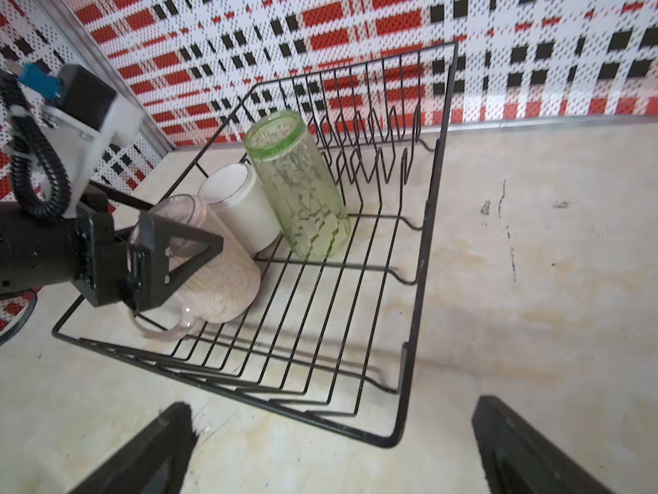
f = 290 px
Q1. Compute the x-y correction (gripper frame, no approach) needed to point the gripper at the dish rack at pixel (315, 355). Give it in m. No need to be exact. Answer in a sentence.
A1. You'd move 0.02 m left and 0.14 m down.

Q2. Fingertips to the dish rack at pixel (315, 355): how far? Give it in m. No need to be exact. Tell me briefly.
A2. My estimate: 0.22 m.

